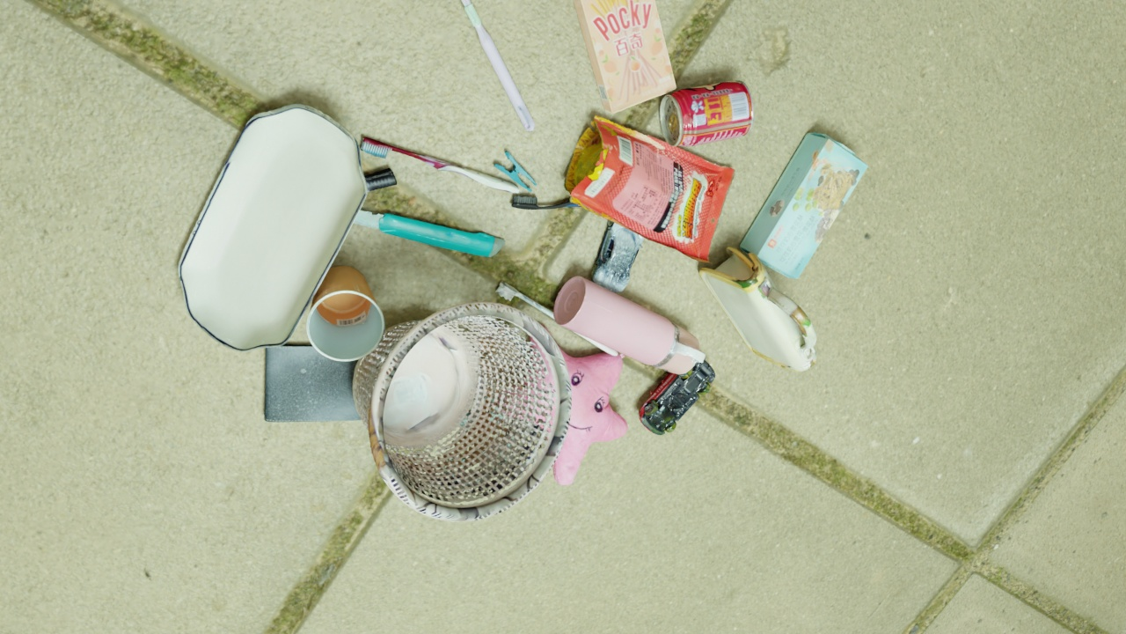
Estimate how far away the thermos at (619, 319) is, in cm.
101.0
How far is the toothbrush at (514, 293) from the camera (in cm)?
100.9
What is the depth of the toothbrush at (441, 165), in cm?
91.2
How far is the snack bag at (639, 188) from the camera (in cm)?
96.6
